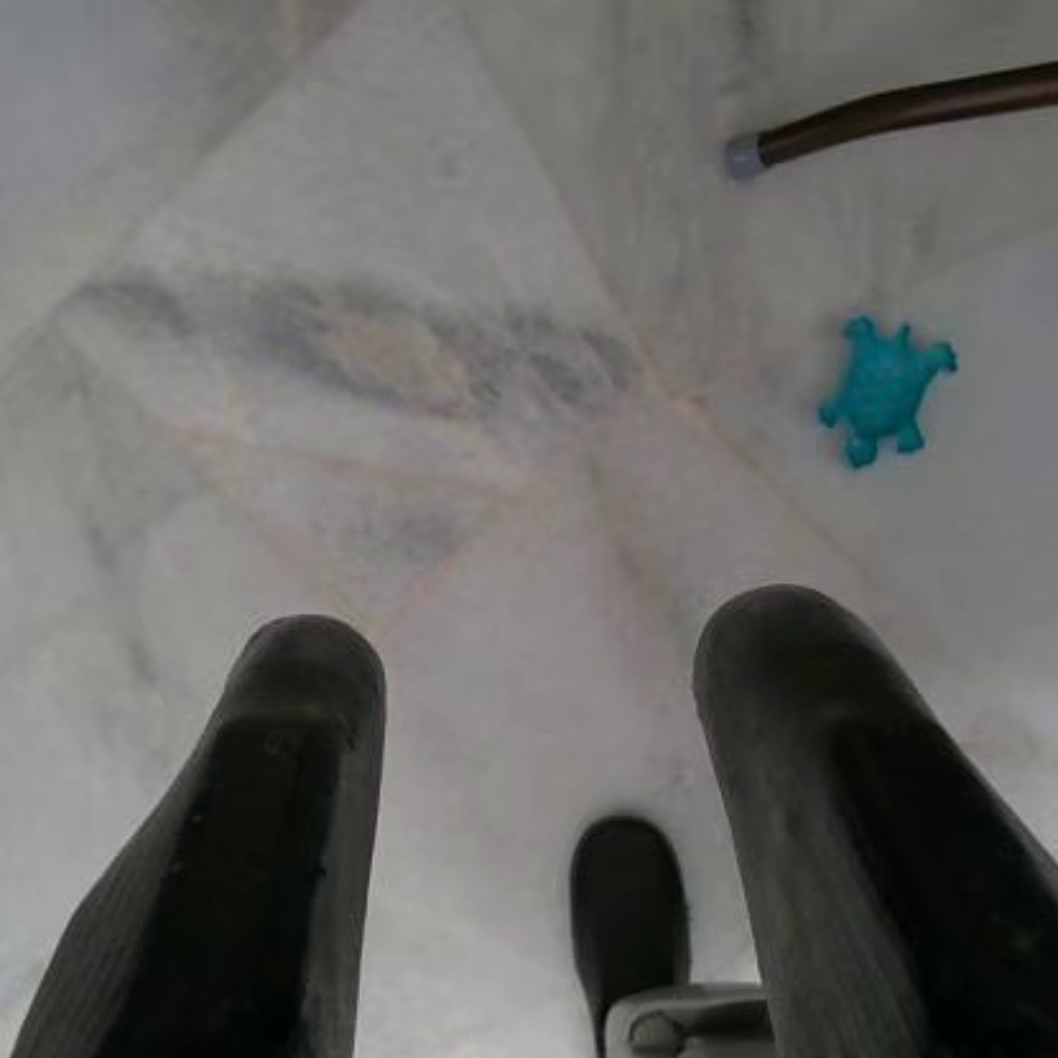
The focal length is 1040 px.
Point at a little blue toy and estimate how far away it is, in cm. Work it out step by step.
Location: (891, 376)
Edge pixels: (865, 465), (908, 324)
Size in pixels = sqrt((908 - 865)^2 + (465 - 324)^2) = 147 px
Actual size: about 9.1 cm
Distance = focal length * actual size / size in pixels = 1040 * 9.1 / 147 = 64.4 cm
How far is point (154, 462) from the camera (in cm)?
68.2
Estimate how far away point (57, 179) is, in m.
0.702
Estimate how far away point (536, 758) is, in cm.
64.8
